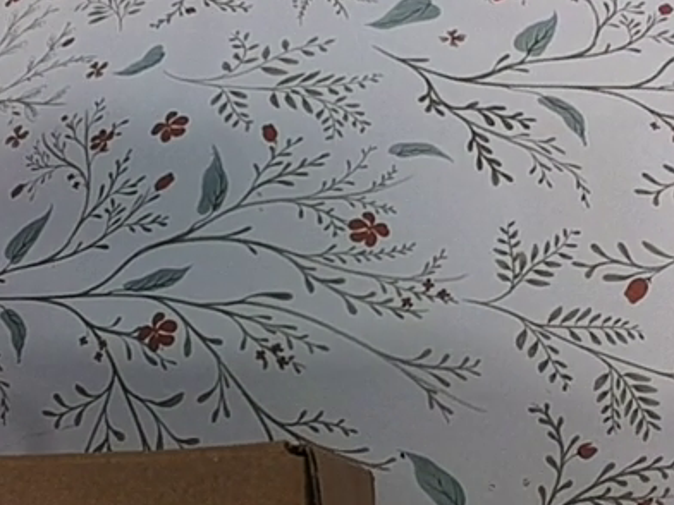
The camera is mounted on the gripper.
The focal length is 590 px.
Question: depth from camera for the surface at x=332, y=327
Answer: 20.6 centimeters

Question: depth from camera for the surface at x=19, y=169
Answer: 26.3 centimeters

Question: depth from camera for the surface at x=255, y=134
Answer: 24.4 centimeters

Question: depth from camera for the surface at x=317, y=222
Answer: 22.3 centimeters

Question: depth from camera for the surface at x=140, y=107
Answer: 26.3 centimeters

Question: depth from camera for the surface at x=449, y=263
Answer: 20.8 centimeters

